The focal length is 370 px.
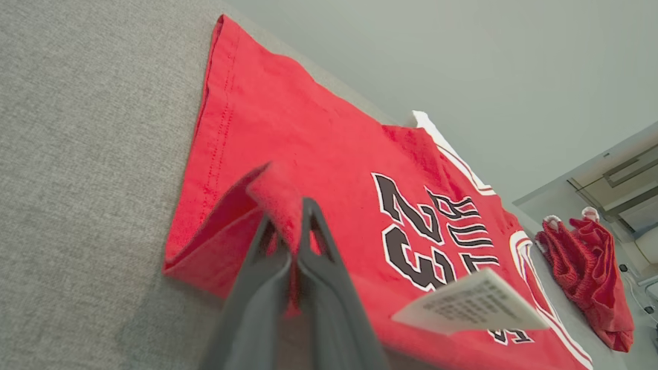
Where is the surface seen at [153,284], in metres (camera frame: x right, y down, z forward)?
(-0.067, 0.038, 0.132)

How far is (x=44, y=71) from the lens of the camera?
14.7 cm

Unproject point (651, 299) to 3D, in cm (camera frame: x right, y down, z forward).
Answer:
(224.7, 79.9, 274.3)

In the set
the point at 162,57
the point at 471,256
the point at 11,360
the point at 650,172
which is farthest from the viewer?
the point at 650,172

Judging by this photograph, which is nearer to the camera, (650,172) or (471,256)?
(471,256)

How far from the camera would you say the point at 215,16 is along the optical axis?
28.6cm

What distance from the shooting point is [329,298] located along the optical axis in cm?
7.2

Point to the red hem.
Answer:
(282, 193)

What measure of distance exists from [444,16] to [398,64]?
0.104 meters

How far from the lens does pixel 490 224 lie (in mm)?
376

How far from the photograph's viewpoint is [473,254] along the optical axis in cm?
31.9

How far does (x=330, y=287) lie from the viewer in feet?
0.243

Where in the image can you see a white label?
(465,302)

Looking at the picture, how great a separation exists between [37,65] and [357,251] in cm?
18.8

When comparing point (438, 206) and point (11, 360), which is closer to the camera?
point (11, 360)

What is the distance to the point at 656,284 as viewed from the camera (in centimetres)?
269.2

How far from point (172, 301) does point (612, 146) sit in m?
0.965

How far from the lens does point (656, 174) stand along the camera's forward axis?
3336 millimetres

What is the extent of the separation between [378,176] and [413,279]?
0.084 metres
